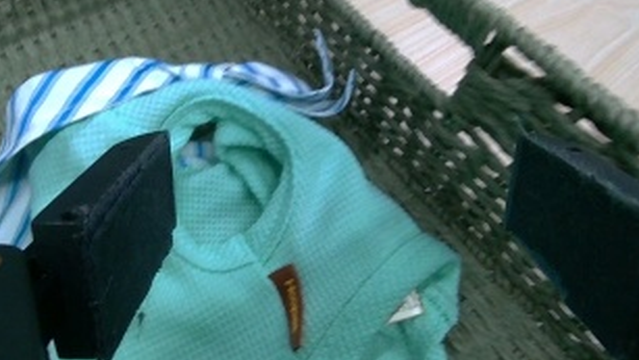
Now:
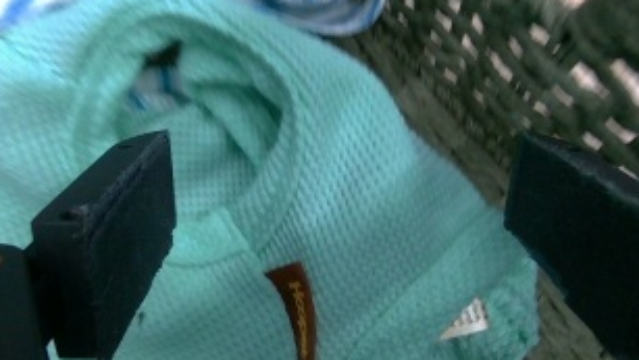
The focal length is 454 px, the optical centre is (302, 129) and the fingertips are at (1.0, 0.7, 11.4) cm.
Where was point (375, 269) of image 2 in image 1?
[344, 267]
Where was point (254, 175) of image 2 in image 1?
[262, 211]
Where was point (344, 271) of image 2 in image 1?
[323, 269]
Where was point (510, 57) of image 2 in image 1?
[427, 131]
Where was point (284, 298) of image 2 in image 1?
[281, 293]
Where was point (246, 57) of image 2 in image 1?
[262, 127]
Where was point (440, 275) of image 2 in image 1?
[387, 272]
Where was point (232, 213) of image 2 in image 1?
[245, 236]
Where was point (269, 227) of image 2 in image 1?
[272, 243]
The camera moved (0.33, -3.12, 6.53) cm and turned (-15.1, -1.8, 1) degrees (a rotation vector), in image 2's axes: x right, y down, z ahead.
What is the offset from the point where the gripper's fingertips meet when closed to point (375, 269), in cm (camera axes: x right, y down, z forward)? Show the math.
In image 1: (344, 267)
Lens distortion: small
With the camera's turn undone = (344, 267) rotated by (15.1, 1.8, -1) degrees = (358, 143)
Disparity in y = 143 - 269 = -126 px
Pixels from centre = 143 - 129 = 14 px
Depth = (focal length · move down - pixels from centre · move ahead) / disparity = (454 · (-3.12) - 14 · 6.53) / (-126) = (-1416.48 - 91.42) / (-126) = -1507.9 / (-126) = 12.0 cm
Right of the camera = (x - centre x) · depth / focal length = (375 - 302) · 12.0 / 454 = 1.9 cm
Down from the camera = (y - centre y) · depth / focal length = (269 - 129) · 12.0 / 454 = 3.7 cm
Offset = (right, down, depth) - fingertips = (1.9, 3.7, 12.0) - (1.0, 0.7, 11.4) = (0.9, 3.0, 0.6) cm
Would closing now pinch that exact spot? no
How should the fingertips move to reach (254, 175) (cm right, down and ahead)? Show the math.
In image 1: (262, 211)
Lens distortion: small
With the camera's turn undone = (262, 211) rotated by (15.1, 1.8, -1) degrees = (277, 91)
Disparity in y = 91 - 175 = -84 px
Pixels from centre = 91 - 129 = -38 px
Depth = (focal length · move down - pixels from centre · move ahead) / disparity = (454 · (-3.12) - (-38) · 6.53) / (-84) = (-1416.48 - (-248.14)) / (-84) = -1168.34 / (-84) = 13.9 cm
Right of the camera = (x - centre x) · depth / focal length = (254 - 302) · 13.9 / 454 = -1.5 cm
Down from the camera = (y - centre y) · depth / focal length = (175 - 129) · 13.9 / 454 = 1.4 cm
Offset = (right, down, depth) - fingertips = (-1.5, 1.4, 13.9) - (1.0, 0.7, 11.4) = (-2.5, 0.7, 2.5) cm
Would closing now pinch that exact spot? no
